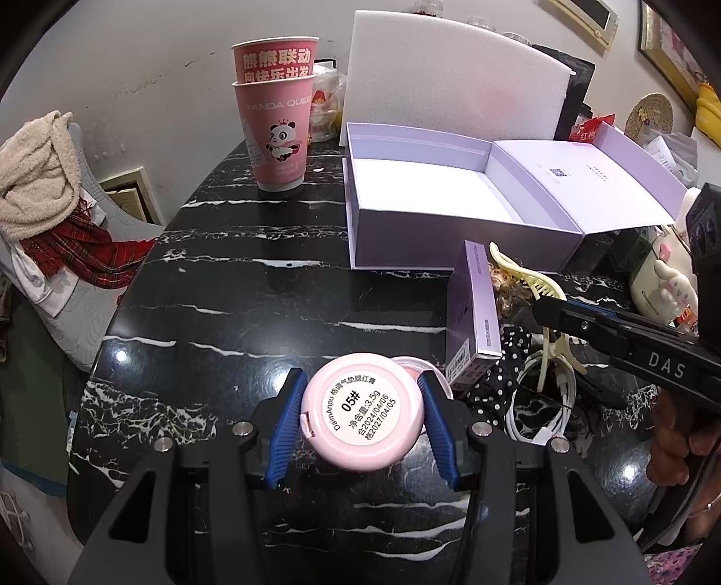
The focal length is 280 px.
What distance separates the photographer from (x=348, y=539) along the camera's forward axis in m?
0.106

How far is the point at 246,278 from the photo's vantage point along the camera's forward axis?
0.208m

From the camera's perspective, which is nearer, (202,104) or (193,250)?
(193,250)

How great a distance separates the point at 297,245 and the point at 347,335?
99mm

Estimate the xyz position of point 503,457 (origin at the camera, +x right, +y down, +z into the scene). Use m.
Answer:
(0.040, 0.043, 0.061)

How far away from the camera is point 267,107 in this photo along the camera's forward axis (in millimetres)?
200

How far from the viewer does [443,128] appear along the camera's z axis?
1.116ft

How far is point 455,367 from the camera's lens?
0.490ft

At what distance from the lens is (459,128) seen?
0.335 meters

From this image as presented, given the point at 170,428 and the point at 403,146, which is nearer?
the point at 170,428

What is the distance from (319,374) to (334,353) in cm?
6.9

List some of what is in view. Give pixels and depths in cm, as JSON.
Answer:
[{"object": "pink compact", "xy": [362, 416], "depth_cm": 9.6}]

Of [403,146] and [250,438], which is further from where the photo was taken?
[403,146]

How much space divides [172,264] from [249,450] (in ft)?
0.714

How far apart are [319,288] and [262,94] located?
7.54 inches

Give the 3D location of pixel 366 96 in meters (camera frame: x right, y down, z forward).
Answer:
(0.011, -0.308, 0.325)

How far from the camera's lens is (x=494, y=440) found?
69 mm

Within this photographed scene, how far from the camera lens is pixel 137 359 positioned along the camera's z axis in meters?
0.155
